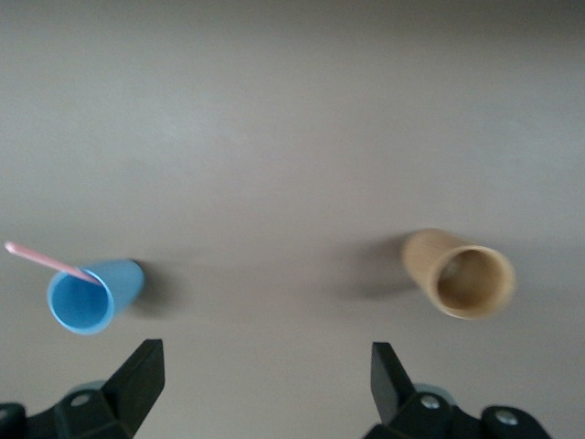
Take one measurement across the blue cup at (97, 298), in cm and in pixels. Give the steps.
Actual span ≈ 7.8 cm
Edges: (90, 264), (104, 327)
Span in the image = √((104 - 90)² + (327 - 264)²) = 65 px
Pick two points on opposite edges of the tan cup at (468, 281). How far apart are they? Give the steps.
Actual span ≈ 13.9 cm
Edges: (402, 256), (510, 297)
Span in the image = √((510 - 402)² + (297 - 256)²) = 116 px
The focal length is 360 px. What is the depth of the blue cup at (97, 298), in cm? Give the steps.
Depth = focal length × actual span / span in the image = 360 × 7.8 / 65 = 43.2 cm
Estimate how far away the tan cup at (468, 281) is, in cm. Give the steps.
Depth = focal length × actual span / span in the image = 360 × 13.9 / 116 = 43.1 cm
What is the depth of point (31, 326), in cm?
53.8
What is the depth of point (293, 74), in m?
0.47
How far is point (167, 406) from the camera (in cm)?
54.2
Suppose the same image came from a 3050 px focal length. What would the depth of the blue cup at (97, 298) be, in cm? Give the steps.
Depth = focal length × actual span / span in the image = 3050 × 7.8 / 65 = 366.0 cm
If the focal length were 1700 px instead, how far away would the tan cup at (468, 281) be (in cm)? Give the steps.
Depth = focal length × actual span / span in the image = 1700 × 13.9 / 116 = 203.7 cm
